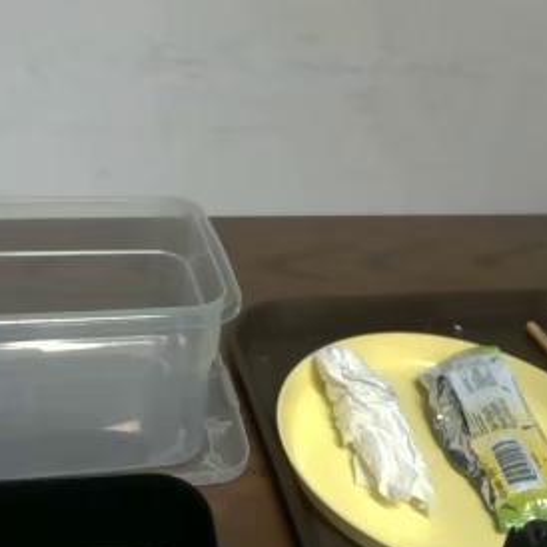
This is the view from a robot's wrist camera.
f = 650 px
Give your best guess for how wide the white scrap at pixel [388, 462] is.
3.5 cm

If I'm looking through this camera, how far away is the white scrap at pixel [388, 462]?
31.9 cm

